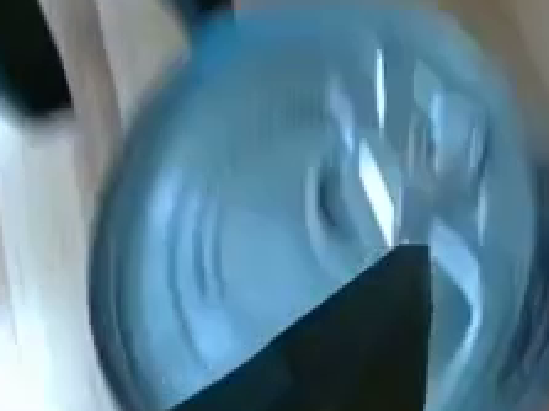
depth of the surface at (505, 153)	12.3 centimetres
distance from camera to the surface at (348, 387)	6.8 centimetres
measured distance the surface at (30, 259) to the surface at (50, 200)	1.5 centimetres
the surface at (50, 200) depth estimate	22.1 centimetres
the surface at (30, 259) compared to the surface at (493, 313), nearer	the surface at (493, 313)
distance camera to the surface at (35, 355)	21.4 centimetres
the surface at (75, 395) depth value	20.4 centimetres
dist the surface at (493, 313) to the surface at (348, 387)	5.8 centimetres
